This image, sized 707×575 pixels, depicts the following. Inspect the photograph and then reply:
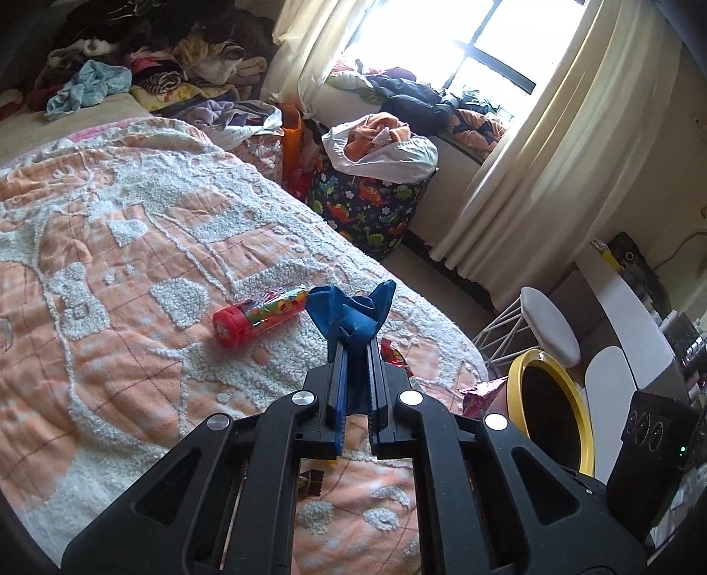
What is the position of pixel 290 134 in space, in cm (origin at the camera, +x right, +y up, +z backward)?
(-33.1, 77.5, -126.0)

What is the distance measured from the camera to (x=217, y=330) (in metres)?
0.199

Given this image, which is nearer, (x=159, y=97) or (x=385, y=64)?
(x=159, y=97)

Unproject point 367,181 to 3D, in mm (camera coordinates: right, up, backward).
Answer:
(57, 399, -1028)

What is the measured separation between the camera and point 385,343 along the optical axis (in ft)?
0.890

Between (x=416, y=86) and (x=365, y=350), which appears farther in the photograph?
(x=416, y=86)

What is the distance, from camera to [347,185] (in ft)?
3.537

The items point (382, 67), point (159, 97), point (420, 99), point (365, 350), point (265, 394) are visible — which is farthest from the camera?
point (382, 67)

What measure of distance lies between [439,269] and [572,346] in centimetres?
89.3

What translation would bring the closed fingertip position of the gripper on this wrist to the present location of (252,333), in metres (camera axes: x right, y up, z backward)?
(-0.078, -0.006, -0.070)

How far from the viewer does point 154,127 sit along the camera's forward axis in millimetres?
382

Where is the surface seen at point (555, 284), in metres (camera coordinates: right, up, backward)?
(1.096, -0.012, -1.176)

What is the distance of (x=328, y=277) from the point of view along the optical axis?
0.313m

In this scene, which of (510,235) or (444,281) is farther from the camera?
(444,281)

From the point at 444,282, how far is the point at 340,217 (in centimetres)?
70.2

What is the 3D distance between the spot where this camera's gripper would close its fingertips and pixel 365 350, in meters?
0.022

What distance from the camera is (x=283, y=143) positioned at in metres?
1.271

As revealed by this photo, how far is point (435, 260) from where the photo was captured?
1343 mm

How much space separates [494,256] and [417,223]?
0.463 metres

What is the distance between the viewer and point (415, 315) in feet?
1.127

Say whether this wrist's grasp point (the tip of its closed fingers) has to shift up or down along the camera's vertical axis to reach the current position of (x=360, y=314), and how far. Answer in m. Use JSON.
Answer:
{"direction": "up", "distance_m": 0.020}

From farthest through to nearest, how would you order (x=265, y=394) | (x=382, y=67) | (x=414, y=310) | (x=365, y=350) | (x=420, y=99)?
(x=382, y=67), (x=420, y=99), (x=414, y=310), (x=265, y=394), (x=365, y=350)

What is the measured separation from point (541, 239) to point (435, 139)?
2.416 feet

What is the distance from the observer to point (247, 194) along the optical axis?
364 millimetres

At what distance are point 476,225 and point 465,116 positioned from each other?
59.5 cm

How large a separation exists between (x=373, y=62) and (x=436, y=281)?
1615 millimetres

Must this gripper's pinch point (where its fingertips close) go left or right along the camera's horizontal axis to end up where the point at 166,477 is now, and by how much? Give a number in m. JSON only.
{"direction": "left", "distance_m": 0.045}
